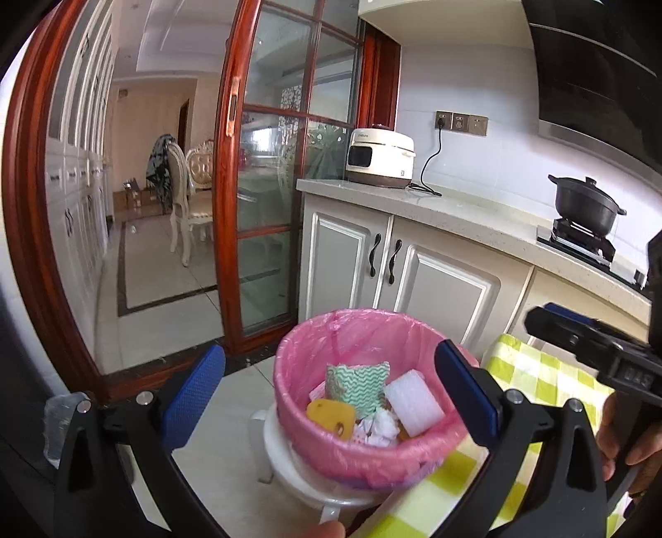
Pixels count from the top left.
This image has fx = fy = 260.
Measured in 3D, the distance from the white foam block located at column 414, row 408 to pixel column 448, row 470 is 10 centimetres.
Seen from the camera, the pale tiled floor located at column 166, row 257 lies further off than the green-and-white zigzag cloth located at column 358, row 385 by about 178 centimetres.
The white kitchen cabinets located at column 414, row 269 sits 65 centimetres from the camera.
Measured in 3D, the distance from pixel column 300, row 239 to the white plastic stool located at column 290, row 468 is 98 centimetres.
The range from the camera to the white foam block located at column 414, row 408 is 27 centimetres.
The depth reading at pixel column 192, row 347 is 113 centimetres.
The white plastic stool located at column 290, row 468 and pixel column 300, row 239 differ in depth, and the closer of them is the white plastic stool located at column 290, row 468.
